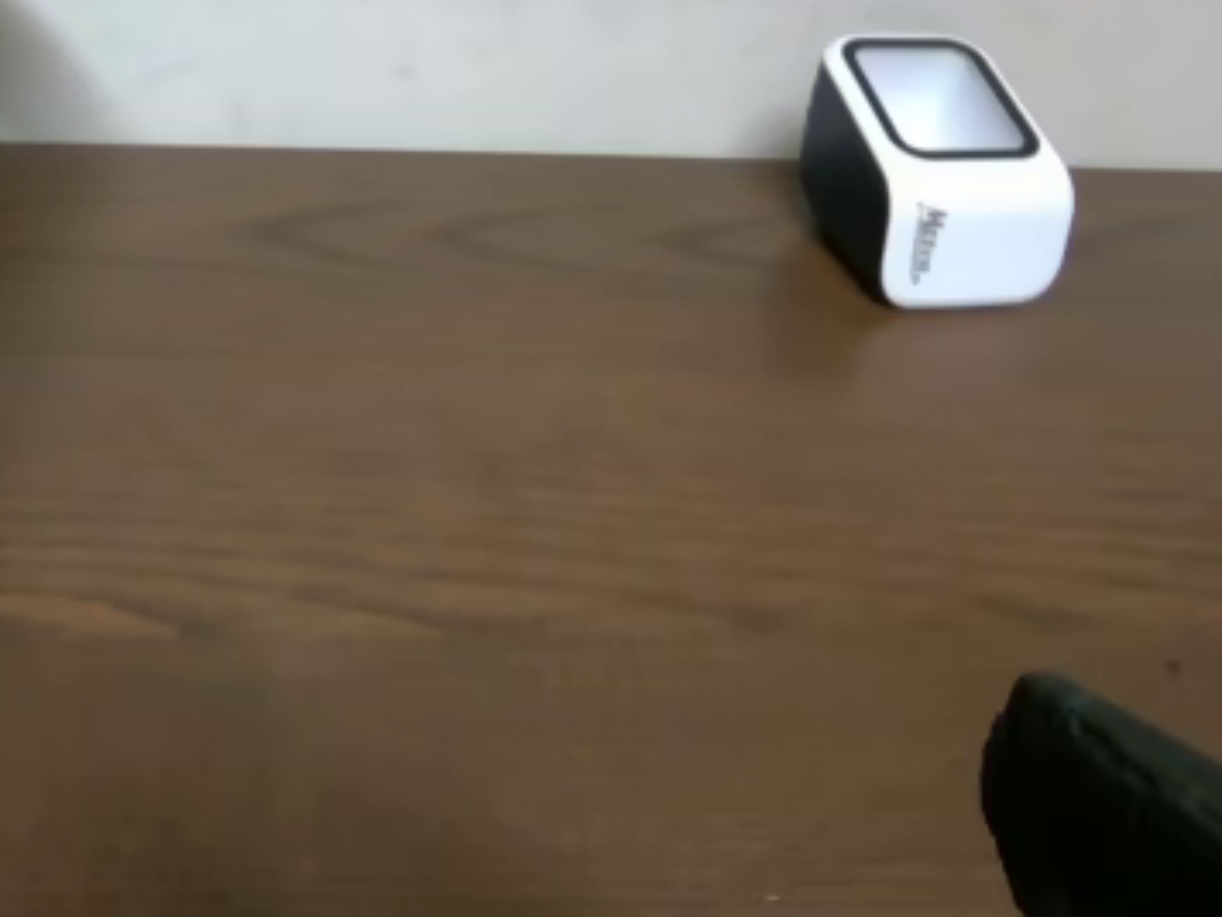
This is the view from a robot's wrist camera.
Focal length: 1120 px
**Any idea how wide the scanner at pixel x=942, y=180 is?
[A] 12 centimetres
[B] 6 centimetres
[C] 3 centimetres**
[A]

